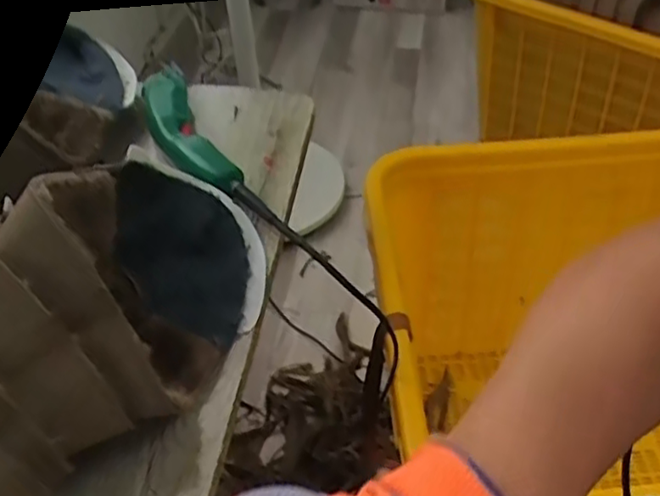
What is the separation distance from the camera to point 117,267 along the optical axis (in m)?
0.51

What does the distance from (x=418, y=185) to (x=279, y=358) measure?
0.45 metres

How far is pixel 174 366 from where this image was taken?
48.9 centimetres

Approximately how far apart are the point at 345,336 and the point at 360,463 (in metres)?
0.28

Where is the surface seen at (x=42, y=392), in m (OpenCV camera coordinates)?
(-0.164, 0.083, 0.382)

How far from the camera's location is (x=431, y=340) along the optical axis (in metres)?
1.13

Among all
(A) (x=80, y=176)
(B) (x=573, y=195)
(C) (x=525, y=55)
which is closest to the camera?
(A) (x=80, y=176)

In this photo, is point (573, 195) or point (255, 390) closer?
point (573, 195)

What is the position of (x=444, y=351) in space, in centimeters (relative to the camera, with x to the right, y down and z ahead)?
(19.6, 17.6, 114.5)

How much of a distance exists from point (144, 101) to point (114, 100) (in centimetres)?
4.2

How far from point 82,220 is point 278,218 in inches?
7.45

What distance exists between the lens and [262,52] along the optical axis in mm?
2385

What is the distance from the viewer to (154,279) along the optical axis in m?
0.53

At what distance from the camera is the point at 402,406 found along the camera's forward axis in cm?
65.8

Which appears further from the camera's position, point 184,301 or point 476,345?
point 476,345

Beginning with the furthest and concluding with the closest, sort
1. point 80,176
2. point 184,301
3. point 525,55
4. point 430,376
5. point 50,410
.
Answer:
point 525,55 → point 430,376 → point 184,301 → point 80,176 → point 50,410

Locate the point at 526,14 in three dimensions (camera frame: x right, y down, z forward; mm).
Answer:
(370, -439, 1263)

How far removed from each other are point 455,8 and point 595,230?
1121mm

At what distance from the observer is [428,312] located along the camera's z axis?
1.09 metres

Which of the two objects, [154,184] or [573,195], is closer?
[154,184]

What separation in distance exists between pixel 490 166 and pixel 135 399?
633 mm

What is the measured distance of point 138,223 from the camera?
52.4cm

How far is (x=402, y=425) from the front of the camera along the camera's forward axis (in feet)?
2.11
